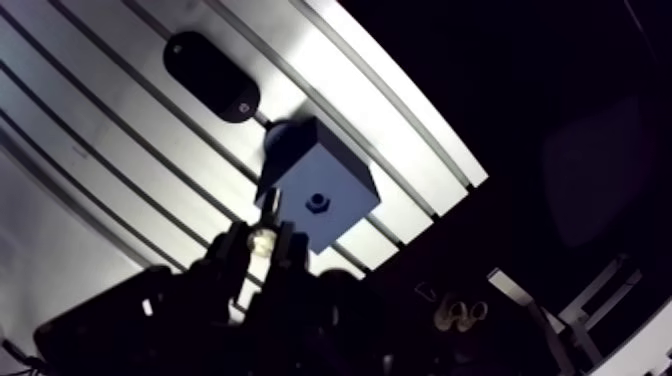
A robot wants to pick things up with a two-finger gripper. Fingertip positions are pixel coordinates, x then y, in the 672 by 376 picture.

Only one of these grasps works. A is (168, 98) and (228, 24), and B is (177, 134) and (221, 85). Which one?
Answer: A

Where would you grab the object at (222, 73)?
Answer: [[190, 102], [237, 49]]

